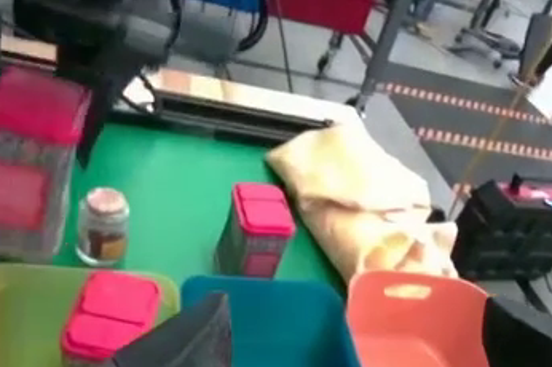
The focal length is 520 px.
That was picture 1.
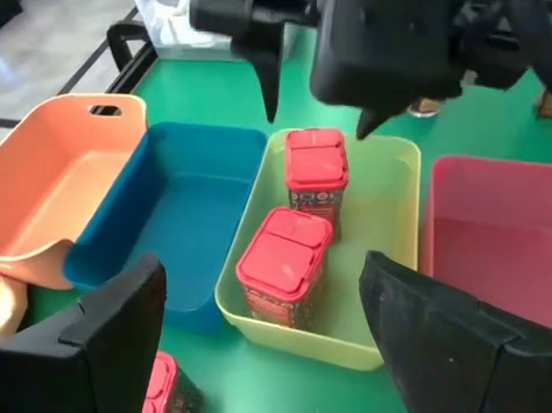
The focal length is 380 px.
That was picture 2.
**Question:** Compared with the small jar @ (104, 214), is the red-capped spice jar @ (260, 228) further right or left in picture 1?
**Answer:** right

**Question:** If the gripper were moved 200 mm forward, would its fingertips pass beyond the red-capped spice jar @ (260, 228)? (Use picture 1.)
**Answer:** No

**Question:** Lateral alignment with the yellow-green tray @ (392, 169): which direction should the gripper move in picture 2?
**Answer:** right

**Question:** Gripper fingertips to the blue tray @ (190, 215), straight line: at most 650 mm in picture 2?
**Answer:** Yes

